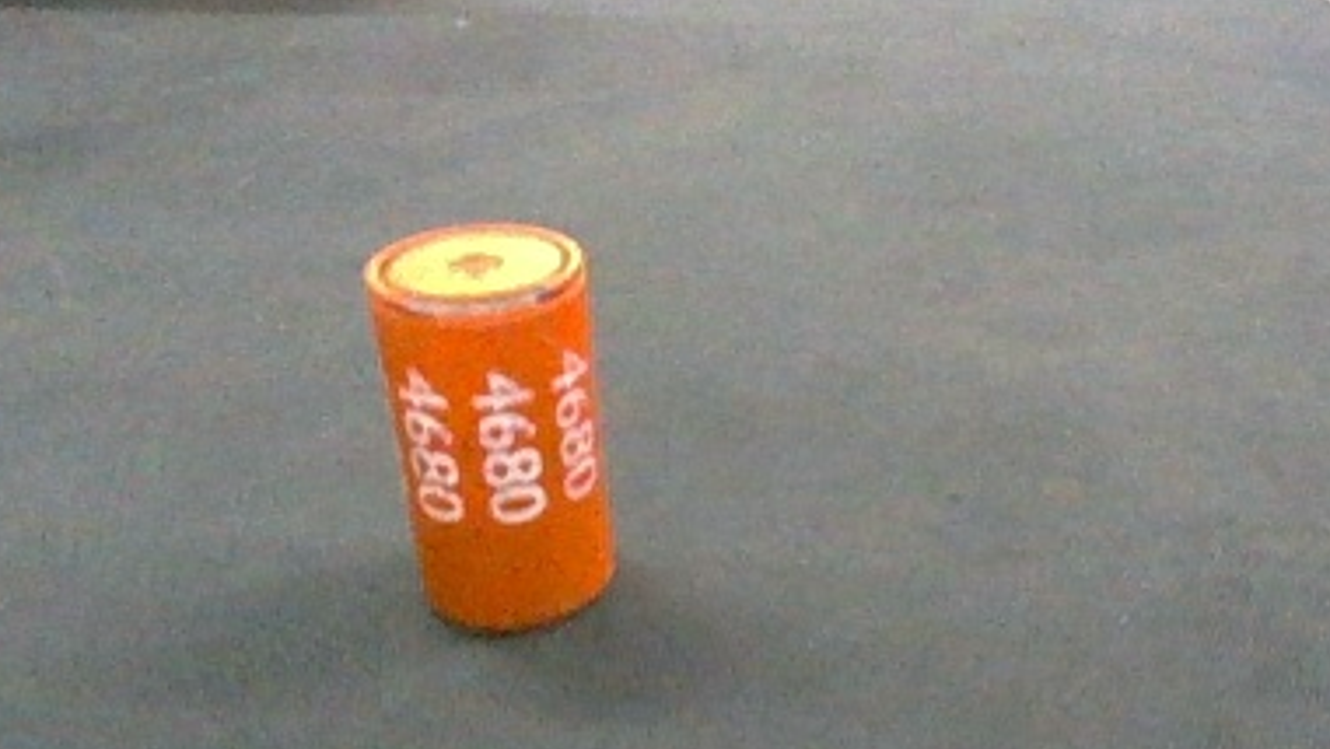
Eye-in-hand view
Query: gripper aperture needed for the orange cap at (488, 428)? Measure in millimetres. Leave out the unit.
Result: 46
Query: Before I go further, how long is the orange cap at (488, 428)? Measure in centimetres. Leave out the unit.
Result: 9.5
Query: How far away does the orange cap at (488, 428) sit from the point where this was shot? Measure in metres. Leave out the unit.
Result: 0.310
